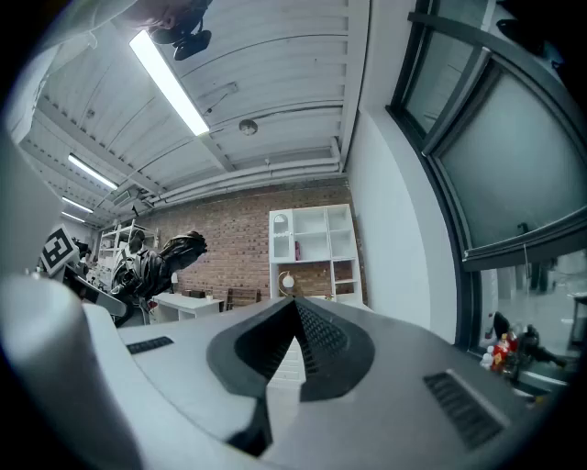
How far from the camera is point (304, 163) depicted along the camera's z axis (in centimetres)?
179.9

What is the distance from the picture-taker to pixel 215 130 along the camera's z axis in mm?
1404

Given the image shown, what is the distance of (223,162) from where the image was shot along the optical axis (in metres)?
2.00

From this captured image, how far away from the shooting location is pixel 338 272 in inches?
68.97

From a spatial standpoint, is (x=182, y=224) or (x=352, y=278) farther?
(x=182, y=224)

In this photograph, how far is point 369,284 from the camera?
61.06 inches

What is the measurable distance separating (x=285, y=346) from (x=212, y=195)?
297.5cm

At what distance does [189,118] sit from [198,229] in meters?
1.85

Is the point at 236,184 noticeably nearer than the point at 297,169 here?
No

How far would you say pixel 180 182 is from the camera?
241.2cm

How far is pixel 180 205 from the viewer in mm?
2535

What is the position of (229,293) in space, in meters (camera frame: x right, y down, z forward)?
(-0.976, 0.915, 1.787)

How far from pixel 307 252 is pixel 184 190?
2440mm

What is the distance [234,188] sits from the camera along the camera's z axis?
231.6 cm

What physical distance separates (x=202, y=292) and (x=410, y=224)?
2683 mm

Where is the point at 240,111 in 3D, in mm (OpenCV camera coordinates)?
(-713, -1491, 1363)

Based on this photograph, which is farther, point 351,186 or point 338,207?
point 351,186

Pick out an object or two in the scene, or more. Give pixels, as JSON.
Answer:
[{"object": "thin slit", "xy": [294, 310]}, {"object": "umbrella", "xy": [160, 259]}]
